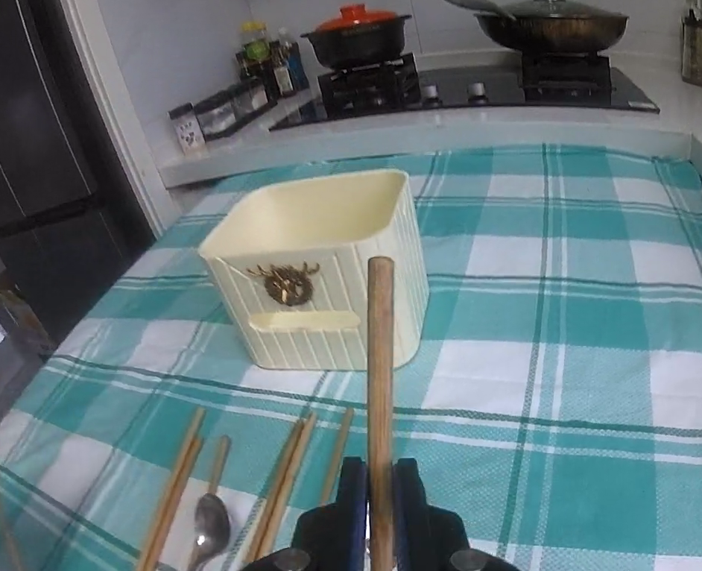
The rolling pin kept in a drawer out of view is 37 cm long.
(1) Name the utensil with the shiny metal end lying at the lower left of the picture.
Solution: Spoon
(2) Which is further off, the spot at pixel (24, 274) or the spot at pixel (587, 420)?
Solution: the spot at pixel (24, 274)
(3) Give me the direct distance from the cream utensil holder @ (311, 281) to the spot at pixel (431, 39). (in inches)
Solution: 42.1 inches
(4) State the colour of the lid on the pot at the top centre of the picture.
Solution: Orange-red
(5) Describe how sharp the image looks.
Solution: Slightly soft and blurry
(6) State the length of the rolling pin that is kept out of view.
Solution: The rolling pin is 37 cm long.
